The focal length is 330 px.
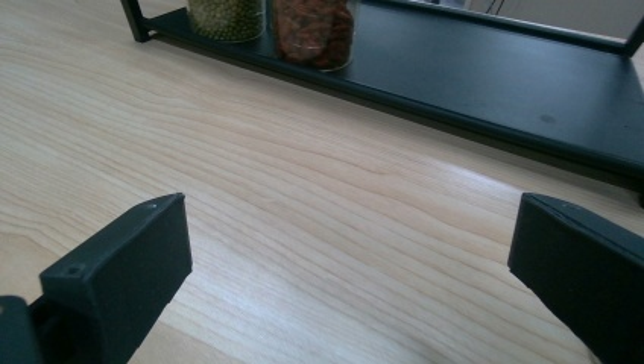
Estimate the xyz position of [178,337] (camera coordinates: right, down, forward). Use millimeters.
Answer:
(-51, 56, 118)

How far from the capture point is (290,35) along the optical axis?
23.3cm

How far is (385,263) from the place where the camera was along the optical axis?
0.143 m

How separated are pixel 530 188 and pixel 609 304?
13.0 cm

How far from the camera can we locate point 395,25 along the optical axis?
316mm

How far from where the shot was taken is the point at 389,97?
0.704 ft

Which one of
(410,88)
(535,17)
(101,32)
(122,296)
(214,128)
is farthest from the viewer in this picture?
(535,17)

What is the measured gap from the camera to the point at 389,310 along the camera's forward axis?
12.9cm

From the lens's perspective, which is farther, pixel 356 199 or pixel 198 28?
pixel 198 28

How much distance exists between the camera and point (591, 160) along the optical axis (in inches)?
7.02

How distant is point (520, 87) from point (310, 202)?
186 millimetres

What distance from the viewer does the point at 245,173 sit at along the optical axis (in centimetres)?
17.9

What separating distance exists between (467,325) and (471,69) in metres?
0.205

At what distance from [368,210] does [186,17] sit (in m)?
0.267

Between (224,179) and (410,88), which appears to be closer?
(224,179)

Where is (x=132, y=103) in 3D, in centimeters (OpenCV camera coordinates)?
(-12.7, -5.3, 22.2)

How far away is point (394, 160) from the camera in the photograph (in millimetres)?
192

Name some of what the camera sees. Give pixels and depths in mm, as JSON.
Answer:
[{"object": "rack", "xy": [485, 84], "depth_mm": 240}]
